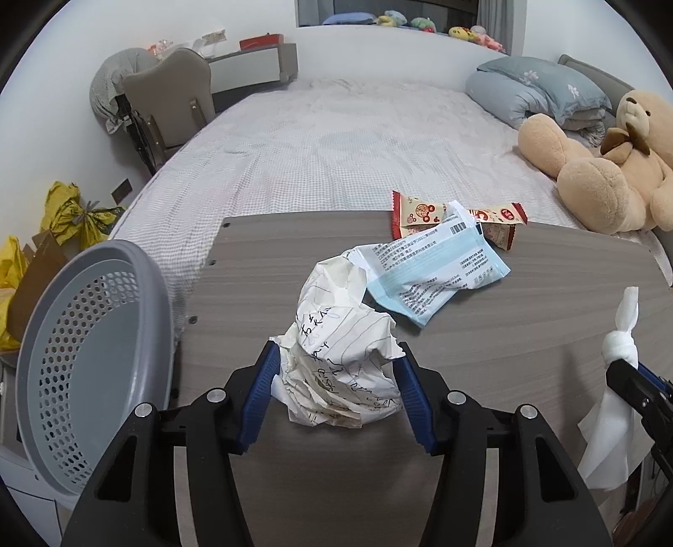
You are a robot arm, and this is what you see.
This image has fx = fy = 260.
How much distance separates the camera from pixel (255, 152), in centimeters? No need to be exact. About 54 cm from the camera.
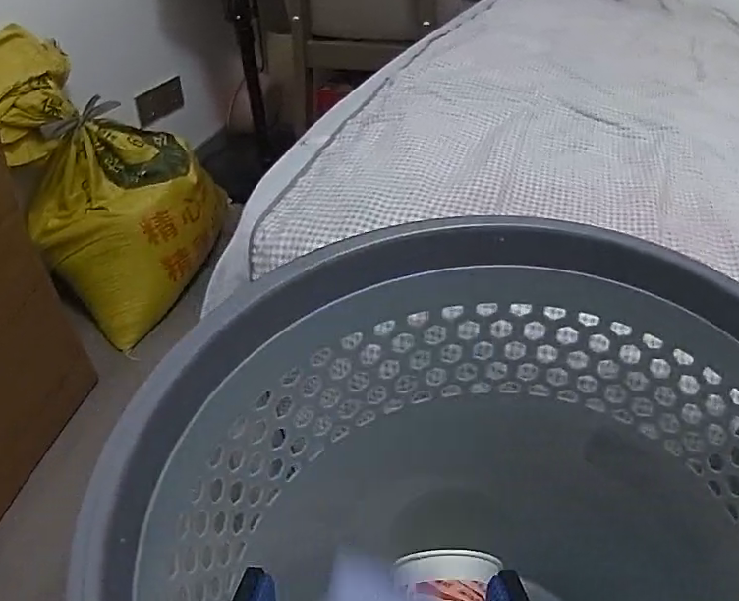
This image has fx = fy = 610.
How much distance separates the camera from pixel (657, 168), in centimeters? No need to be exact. About 54 cm from the camera.
